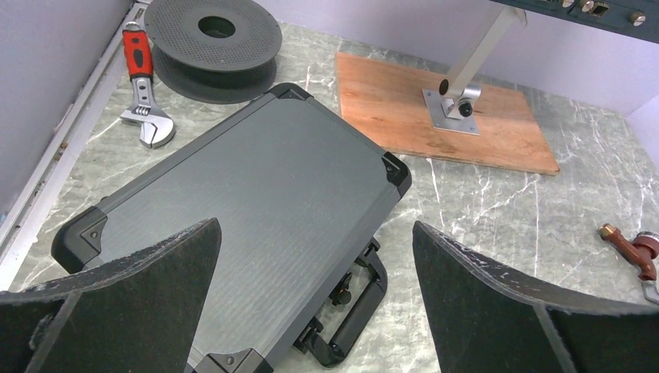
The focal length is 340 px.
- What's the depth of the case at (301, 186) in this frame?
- 35.4 centimeters
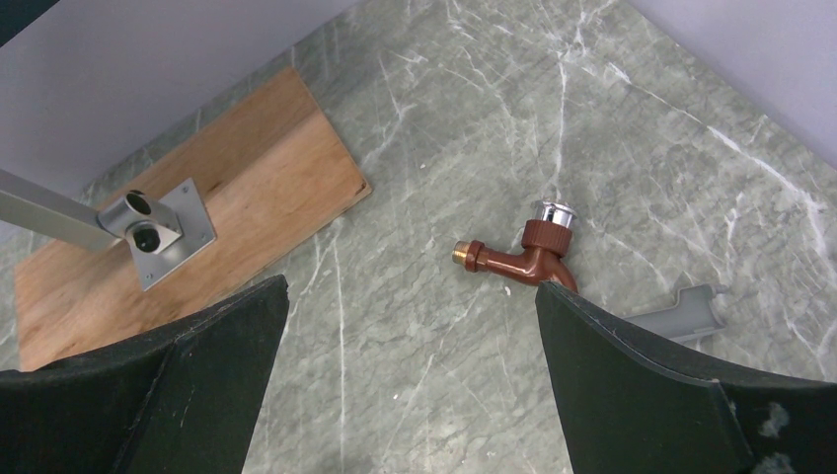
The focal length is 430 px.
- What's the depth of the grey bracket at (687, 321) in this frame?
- 31.3 centimeters
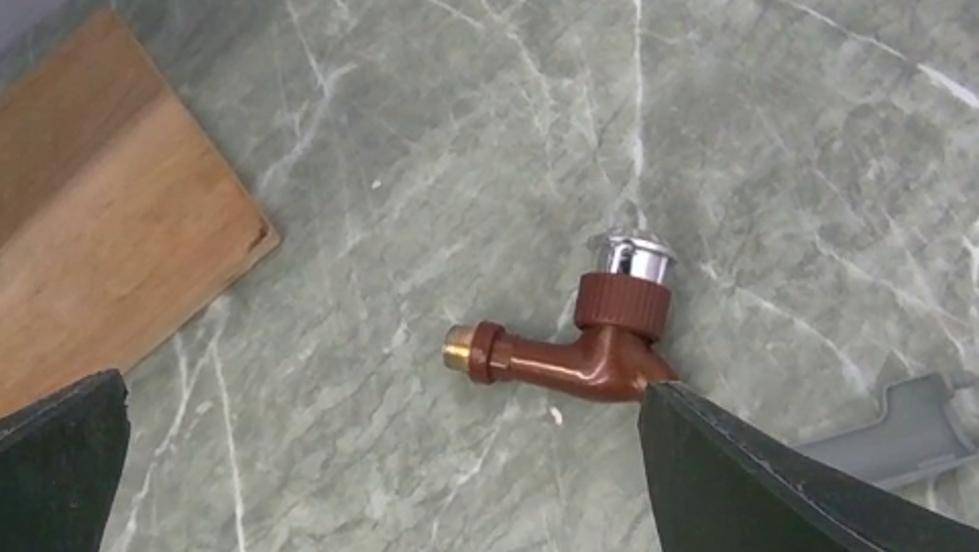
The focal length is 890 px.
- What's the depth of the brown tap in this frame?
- 35.9 centimeters
